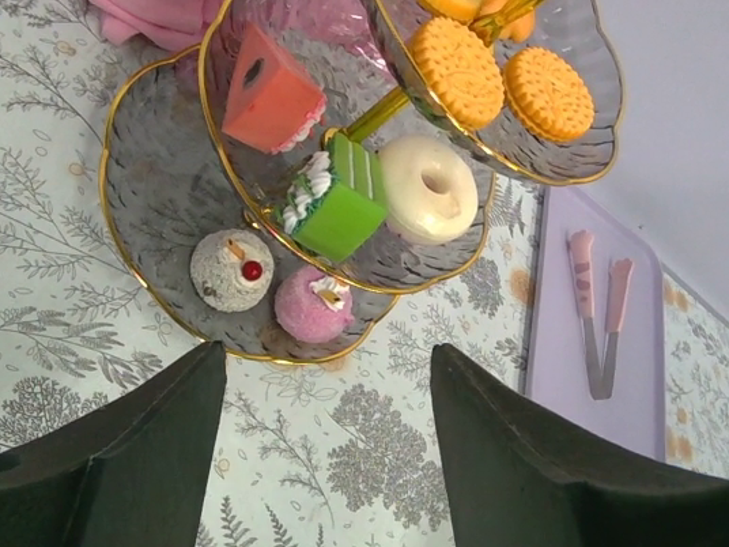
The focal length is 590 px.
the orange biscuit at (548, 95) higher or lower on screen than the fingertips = higher
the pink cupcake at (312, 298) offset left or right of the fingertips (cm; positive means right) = -1.5
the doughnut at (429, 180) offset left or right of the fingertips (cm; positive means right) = 5.5
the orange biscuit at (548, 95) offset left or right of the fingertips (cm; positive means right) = 9.6
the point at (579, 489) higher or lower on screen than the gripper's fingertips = lower
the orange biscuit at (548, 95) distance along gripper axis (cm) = 14.7
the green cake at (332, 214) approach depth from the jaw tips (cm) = 12.5
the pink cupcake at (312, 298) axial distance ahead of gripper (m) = 0.163
